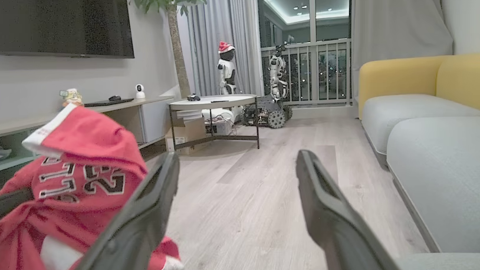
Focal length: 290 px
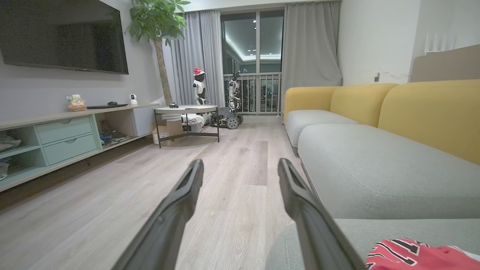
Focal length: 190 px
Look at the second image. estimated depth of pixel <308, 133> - 1.4 m
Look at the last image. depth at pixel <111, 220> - 1.0 m
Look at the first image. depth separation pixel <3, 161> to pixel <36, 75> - 0.4 m
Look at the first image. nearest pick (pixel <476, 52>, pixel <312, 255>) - pixel <312, 255>
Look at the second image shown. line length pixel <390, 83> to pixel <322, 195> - 1.3 m
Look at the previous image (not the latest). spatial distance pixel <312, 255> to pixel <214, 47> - 3.3 m
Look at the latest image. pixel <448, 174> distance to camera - 0.6 m
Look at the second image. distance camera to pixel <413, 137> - 1.1 m
